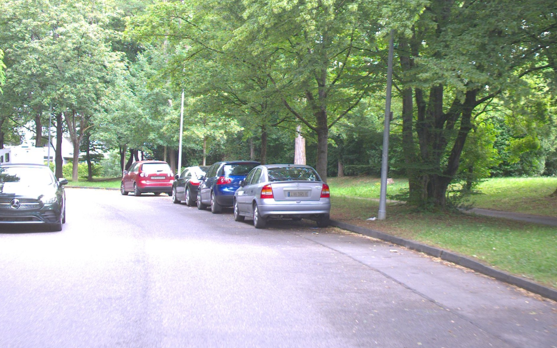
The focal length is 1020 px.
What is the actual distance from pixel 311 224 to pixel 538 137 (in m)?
17.5

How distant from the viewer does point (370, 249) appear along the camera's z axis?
1719cm

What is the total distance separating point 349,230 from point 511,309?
11581mm

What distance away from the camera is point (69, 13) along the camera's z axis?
2670 inches

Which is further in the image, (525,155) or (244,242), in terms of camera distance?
(525,155)

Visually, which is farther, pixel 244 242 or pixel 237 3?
pixel 237 3

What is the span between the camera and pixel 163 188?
144 ft

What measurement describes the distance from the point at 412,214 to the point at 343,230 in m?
1.99

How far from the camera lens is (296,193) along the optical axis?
2226cm

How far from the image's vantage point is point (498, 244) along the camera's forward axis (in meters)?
15.5

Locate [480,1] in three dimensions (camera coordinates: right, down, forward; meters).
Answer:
(4.34, -3.68, 21.85)

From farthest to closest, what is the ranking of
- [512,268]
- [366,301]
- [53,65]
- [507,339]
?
[53,65]
[512,268]
[366,301]
[507,339]

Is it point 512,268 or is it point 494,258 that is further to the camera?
point 494,258

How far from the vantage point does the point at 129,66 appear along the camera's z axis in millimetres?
68379

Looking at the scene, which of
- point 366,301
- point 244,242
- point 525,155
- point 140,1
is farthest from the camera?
point 140,1

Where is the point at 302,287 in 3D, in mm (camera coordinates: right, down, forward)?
(282, 1337, 12103)

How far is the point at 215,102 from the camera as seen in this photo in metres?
39.0

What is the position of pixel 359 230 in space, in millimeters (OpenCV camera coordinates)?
(1715, 1189, 21621)

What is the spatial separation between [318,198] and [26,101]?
51065mm

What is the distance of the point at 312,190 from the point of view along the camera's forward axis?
22291mm

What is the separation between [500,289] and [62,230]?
12199 mm

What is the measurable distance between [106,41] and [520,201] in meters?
38.0

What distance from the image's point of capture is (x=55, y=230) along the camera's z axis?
864 inches
